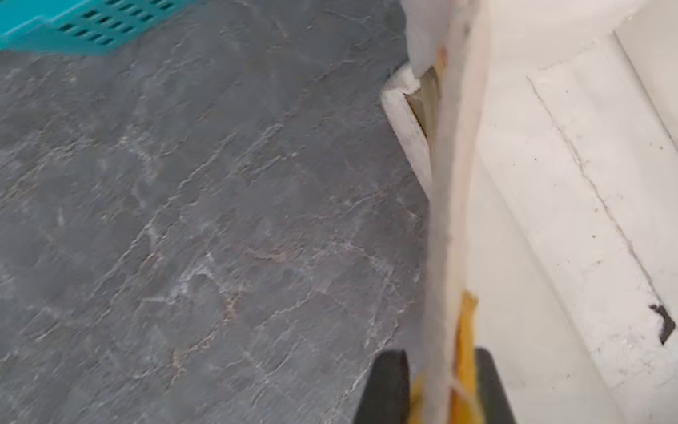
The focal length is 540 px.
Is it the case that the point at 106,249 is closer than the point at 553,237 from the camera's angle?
No

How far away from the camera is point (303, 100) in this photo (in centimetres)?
28.8

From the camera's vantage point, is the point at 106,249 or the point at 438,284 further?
the point at 106,249

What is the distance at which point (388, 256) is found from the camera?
27.9 centimetres

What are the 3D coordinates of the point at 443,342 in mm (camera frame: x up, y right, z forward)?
(-17, 15, 80)

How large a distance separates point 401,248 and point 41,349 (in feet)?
0.566

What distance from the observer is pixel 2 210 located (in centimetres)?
30.5

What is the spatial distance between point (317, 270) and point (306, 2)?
133 mm

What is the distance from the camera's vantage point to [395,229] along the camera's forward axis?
0.916 feet

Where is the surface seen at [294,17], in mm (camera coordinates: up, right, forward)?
(100, -24, 290)

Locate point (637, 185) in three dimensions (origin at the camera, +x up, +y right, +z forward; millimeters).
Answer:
(10, 144, 241)

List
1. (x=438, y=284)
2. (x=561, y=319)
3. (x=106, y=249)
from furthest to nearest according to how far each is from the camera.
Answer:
(x=106, y=249), (x=561, y=319), (x=438, y=284)

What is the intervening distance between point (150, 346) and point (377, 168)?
131 mm

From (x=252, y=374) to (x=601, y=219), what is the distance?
17.8 cm

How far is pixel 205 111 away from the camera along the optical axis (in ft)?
0.965

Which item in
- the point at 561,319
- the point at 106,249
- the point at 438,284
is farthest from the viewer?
the point at 106,249

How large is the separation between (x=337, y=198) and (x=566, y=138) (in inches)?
4.64

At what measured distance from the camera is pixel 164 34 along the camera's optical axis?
299 millimetres

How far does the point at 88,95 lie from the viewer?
303 millimetres

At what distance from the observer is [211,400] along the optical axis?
0.944 feet

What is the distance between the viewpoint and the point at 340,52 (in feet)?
0.939

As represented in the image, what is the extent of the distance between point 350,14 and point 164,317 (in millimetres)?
168

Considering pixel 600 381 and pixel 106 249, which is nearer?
pixel 600 381
